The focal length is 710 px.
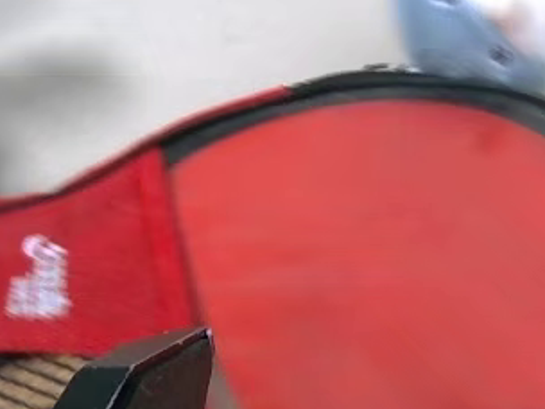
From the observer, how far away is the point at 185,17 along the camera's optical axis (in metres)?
0.309

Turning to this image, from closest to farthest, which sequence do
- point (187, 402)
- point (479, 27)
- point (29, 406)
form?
point (187, 402) → point (29, 406) → point (479, 27)

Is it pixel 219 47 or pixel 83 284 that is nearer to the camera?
pixel 83 284

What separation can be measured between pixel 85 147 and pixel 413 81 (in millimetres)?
117

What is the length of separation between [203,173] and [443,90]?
0.282ft

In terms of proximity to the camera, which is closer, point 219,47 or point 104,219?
point 104,219

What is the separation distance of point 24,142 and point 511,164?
169 mm

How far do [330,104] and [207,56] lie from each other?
68 mm

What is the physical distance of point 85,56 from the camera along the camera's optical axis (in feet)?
0.973

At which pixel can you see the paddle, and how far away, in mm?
[407,280], 195 mm

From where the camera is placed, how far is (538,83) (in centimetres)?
24.2

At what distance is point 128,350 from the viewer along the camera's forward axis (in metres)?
0.089

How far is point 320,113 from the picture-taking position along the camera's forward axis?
242 millimetres

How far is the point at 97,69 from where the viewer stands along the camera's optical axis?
0.290m

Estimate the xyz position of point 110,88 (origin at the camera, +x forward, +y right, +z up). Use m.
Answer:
(0.282, -0.060, 0.043)

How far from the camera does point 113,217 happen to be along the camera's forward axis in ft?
0.710

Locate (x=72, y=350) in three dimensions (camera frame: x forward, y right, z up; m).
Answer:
(0.187, -0.051, -0.038)

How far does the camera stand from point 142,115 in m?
0.270
